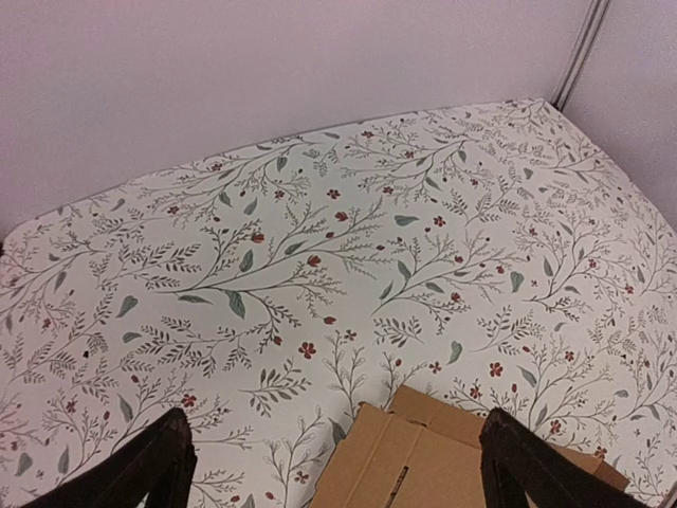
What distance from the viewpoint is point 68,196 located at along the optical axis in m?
0.43

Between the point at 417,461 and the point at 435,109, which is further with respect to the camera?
the point at 435,109

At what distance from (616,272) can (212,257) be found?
55.9 cm

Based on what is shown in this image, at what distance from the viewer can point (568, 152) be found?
582mm

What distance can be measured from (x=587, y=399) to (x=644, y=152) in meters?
0.58

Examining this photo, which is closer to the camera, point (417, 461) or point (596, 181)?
point (417, 461)

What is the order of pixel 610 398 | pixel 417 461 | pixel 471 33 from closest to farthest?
pixel 417 461 < pixel 610 398 < pixel 471 33

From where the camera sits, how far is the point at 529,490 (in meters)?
0.06

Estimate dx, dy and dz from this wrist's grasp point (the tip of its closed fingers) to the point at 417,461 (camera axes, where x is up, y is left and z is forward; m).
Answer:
(-0.135, -0.072, 0.182)

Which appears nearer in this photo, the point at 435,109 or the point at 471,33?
the point at 471,33

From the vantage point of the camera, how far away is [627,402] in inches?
12.20

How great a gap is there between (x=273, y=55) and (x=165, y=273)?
1.008 ft

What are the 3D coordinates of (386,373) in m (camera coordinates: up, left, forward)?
(-0.121, -0.050, 0.335)

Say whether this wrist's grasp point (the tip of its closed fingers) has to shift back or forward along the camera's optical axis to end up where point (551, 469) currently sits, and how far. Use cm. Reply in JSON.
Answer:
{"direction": "back", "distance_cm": 3.4}

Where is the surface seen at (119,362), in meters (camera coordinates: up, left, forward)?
(-0.119, 0.226, 0.318)

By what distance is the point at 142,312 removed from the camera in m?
0.35

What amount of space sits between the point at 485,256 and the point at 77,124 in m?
0.55

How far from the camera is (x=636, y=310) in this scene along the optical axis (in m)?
0.39

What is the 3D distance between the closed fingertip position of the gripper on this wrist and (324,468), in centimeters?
23.5

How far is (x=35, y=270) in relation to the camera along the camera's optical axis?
1.217 ft

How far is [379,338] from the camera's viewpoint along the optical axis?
35.8 cm

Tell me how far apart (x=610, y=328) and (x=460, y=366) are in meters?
0.23

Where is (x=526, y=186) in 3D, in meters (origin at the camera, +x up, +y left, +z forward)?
(0.097, -0.300, 0.508)

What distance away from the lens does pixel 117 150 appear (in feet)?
1.39

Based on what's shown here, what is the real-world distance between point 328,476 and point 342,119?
1.635 feet

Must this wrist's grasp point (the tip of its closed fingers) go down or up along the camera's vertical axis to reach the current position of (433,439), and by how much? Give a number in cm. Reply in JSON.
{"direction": "down", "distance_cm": 11.9}

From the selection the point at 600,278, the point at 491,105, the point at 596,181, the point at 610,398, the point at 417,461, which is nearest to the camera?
the point at 417,461
